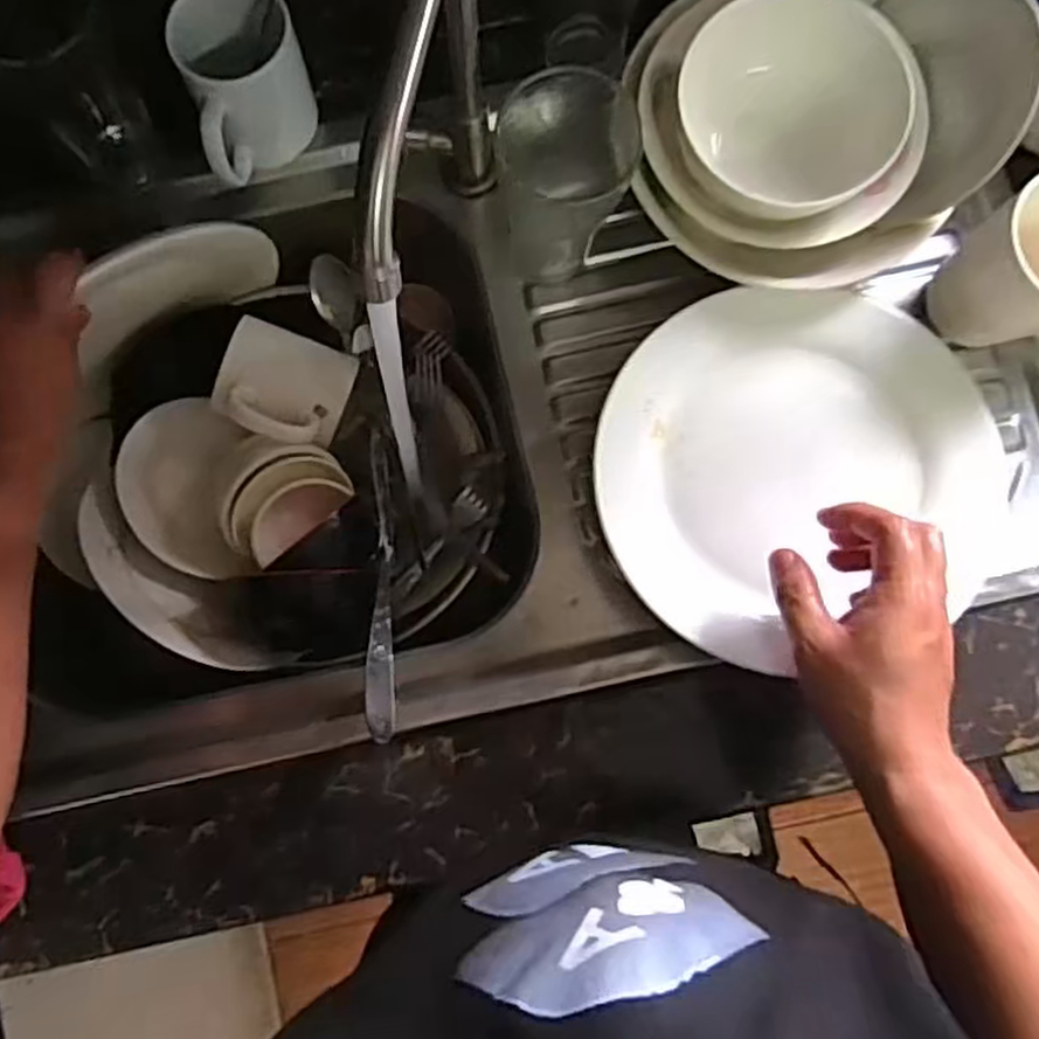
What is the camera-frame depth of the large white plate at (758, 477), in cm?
52.7
